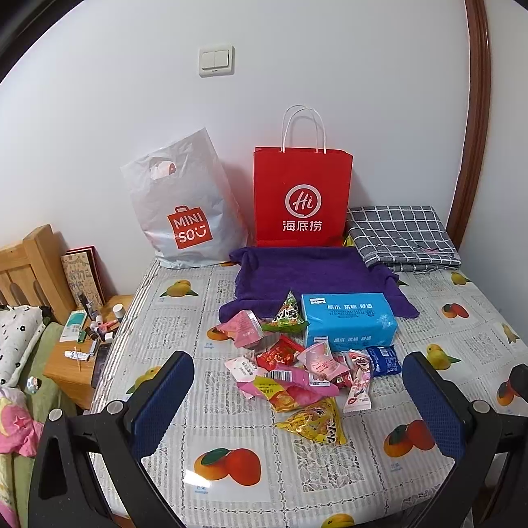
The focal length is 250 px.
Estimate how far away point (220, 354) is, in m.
0.389
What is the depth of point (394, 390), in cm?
34.3
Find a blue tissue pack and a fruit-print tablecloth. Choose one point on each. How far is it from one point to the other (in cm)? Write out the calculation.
Blue tissue pack: at (348, 321), depth ~ 38.9 cm
Fruit-print tablecloth: at (230, 467), depth ~ 23.8 cm
Difference in the image plane ~ 23.3 cm
Depth difference = 38.9 - 23.8 = 15.1 cm
Total distance = sqrt(difference in the image plane**2 + depth difference**2) = sqrt(23.3**2 + 15.1**2) = 27.8 cm
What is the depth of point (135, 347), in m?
0.375
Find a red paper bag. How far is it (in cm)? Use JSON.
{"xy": [303, 199], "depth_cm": 56.3}
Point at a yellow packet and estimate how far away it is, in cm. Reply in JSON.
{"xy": [315, 420], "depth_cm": 27.1}
